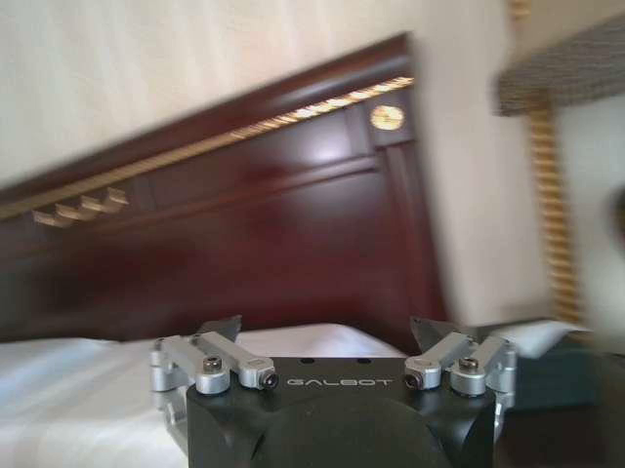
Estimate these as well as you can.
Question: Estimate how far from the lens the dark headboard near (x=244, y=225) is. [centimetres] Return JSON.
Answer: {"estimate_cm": 92.2}

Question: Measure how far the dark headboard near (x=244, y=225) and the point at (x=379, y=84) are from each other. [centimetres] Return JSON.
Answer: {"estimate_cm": 43.6}

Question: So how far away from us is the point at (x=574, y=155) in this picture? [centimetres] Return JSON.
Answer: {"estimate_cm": 84.3}

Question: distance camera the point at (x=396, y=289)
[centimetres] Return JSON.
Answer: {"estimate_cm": 83.8}

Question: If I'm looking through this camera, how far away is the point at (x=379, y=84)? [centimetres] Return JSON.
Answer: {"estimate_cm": 74.0}

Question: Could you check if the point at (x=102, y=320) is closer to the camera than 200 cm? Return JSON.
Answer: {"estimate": true}

